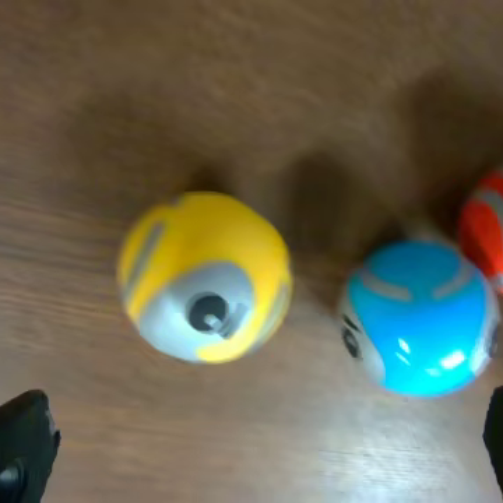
[request] Suppose someone pokes the blue ball so it slides left in the picture; does it go toward the centre or away from the centre of the frame?
[reply] toward the centre
[request] Is it true that the blue ball is anywhere but the right half of the image?
[reply] no
